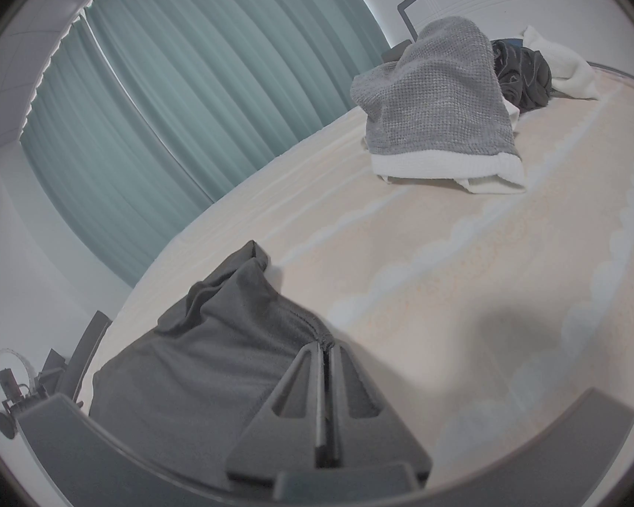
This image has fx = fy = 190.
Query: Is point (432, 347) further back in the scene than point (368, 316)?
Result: No
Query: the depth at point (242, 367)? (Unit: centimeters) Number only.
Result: 10.8
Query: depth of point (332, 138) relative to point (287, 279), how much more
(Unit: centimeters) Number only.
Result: 29.5
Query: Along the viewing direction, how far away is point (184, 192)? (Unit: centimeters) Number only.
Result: 124.5
